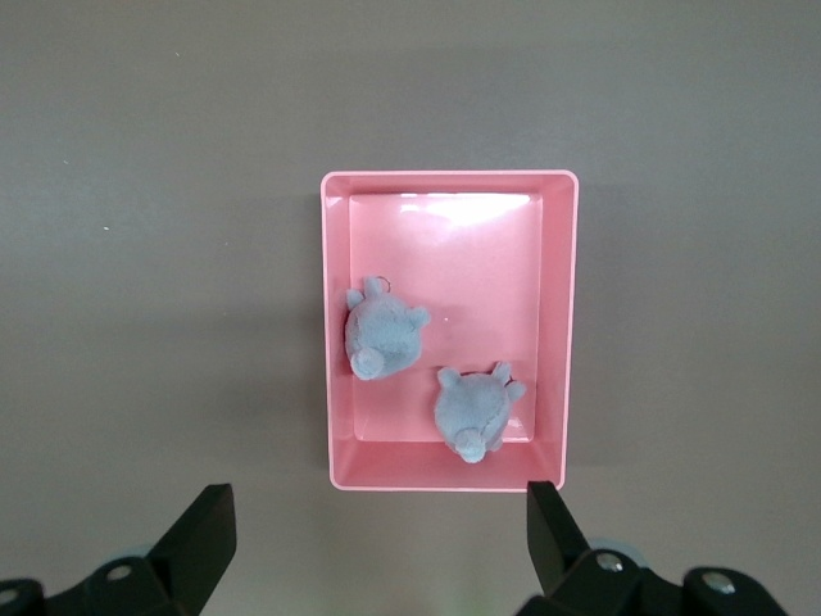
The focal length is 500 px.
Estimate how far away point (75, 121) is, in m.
0.561
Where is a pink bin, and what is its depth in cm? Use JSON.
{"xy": [475, 247], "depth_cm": 56.8}
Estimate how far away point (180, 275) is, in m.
0.586
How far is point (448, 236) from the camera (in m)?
0.567
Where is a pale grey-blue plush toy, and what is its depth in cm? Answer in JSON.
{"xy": [475, 403], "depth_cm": 53.1}
